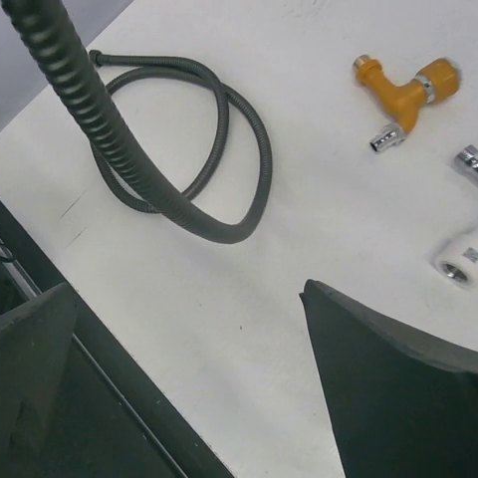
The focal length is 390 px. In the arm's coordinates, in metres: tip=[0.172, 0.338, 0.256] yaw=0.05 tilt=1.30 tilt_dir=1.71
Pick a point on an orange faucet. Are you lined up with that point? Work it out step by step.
Orange faucet: at (436, 82)
Spot straight below the gripper: (267, 361)
Gap right in the picture ≈ 0.190 m
Gap up in the picture ≈ 0.257 m
Picture right, in the arm's axes = (cos(yaw), sin(yaw)) = (cos(0.05), sin(0.05)) = (0.999, 0.050)
Picture up, in the arm's axes = (-sin(yaw), cos(yaw)) = (-0.050, 0.999)
Move = gap right × picture right + gap up × picture up = 0.190 × (0.999, 0.050) + 0.257 × (-0.050, 0.999) = (0.177, 0.266) m
Target = tip + move = (0.172, 0.338) + (0.177, 0.266) = (0.349, 0.604) m
Distance to move = √(0.177² + 0.266²) = 0.320 m
Lined up (within 0.02 m)? 0.320 ≥ 0.02, so no
